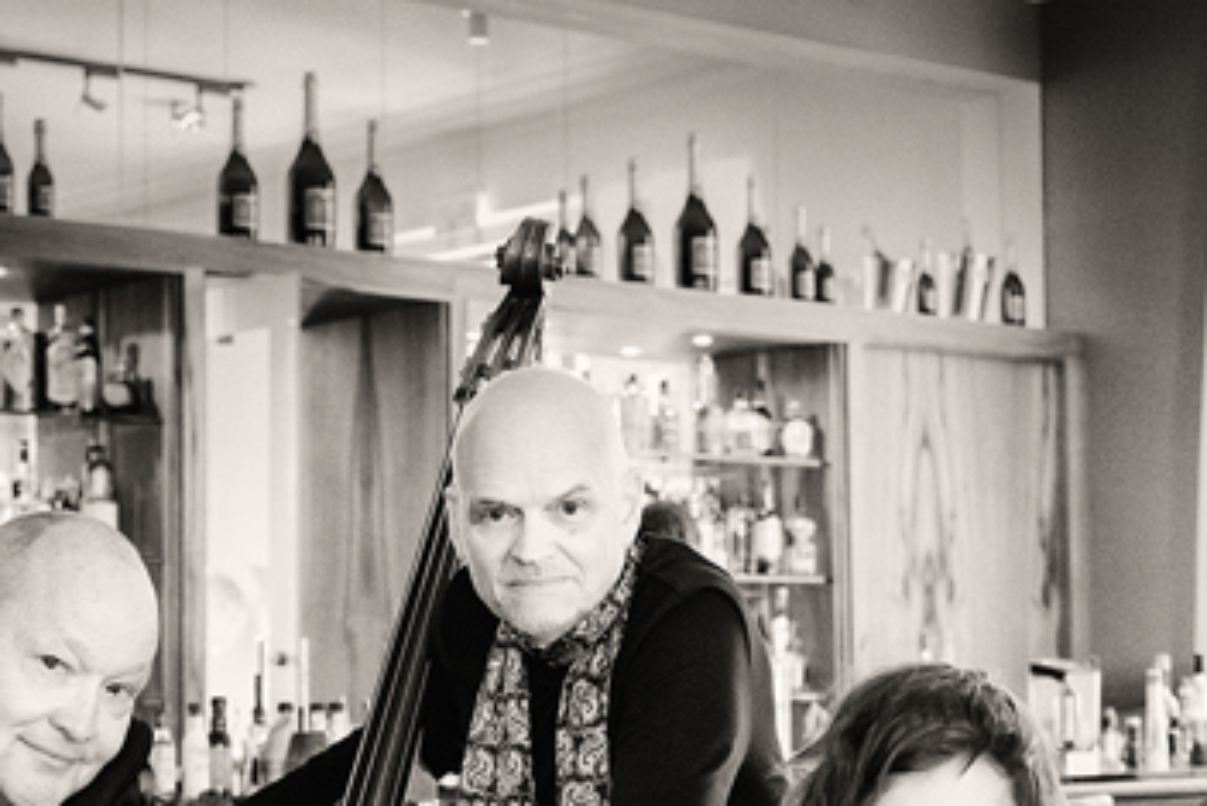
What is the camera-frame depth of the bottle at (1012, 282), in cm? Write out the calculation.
Edge pixels: (1011, 247), (1011, 327)
True size across the line of sight ≈ 26.1 cm
Size in pixels = 327 - 247 = 80 px
Focal length ≈ 2550 px
Distance from the camera = focal length * true size / size in pixels = 2550 * 26.1 / 80 = 831.9 cm
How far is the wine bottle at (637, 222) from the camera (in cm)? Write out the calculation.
Edge pixels: (635, 158), (634, 283)
True size across the line of sight ≈ 36.7 cm
Size in pixels = sqrt((635 - 634)^2 + (283 - 158)^2) = 125 px
Distance from the camera = focal length * true size / size in pixels = 2550 * 36.7 / 125 = 748.7 cm
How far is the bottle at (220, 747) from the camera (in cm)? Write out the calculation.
Edge pixels: (219, 696), (221, 796)
True size across the line of sight ≈ 24.0 cm
Size in pixels = sqrt((221 - 219)^2 + (796 - 696)^2) = 100 px
Distance from the camera = focal length * true size / size in pixels = 2550 * 24.0 / 100 = 612.0 cm
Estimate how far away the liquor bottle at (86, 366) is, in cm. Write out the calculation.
Edge pixels: (88, 319), (87, 414)
True size across the line of sight ≈ 23.4 cm
Size in pixels = sqrt((88 - 87)^2 + (414 - 319)^2) = 95 px
Distance from the camera = focal length * true size / size in pixels = 2550 * 23.4 / 95 = 628.1 cm
